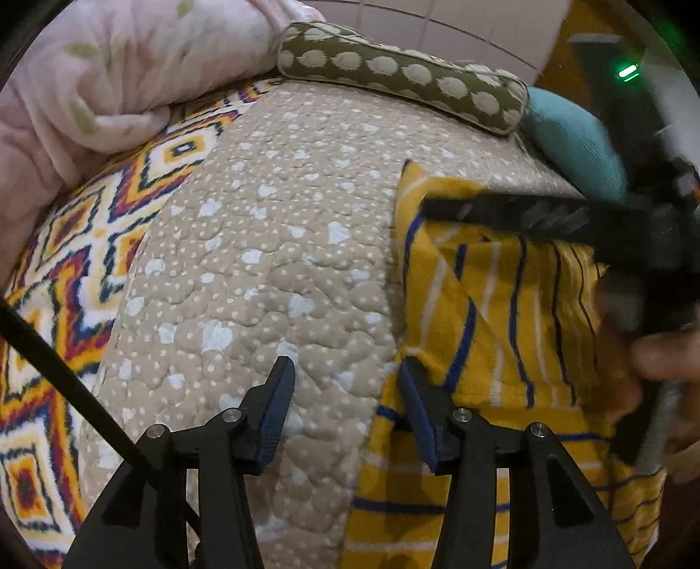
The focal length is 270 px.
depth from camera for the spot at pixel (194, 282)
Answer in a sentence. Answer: From the look of it, the spot at pixel (194, 282) is 0.135 metres from the camera.
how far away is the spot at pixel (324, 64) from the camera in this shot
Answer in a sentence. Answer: From the viewpoint of this photo, the spot at pixel (324, 64) is 0.292 metres away.
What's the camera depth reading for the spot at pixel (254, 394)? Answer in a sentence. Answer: The scene depth at the spot at pixel (254, 394) is 0.089 metres.
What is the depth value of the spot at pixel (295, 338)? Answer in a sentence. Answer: The spot at pixel (295, 338) lies at roughly 0.133 metres from the camera.
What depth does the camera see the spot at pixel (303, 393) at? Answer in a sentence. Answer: The camera is separated from the spot at pixel (303, 393) by 0.120 metres.
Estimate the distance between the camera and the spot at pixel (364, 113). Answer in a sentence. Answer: The camera sees the spot at pixel (364, 113) at a depth of 0.285 metres.
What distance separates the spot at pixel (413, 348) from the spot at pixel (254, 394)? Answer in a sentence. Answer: The distance separating the spot at pixel (413, 348) and the spot at pixel (254, 394) is roughly 0.075 metres.
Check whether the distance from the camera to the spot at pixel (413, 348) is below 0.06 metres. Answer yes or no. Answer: no
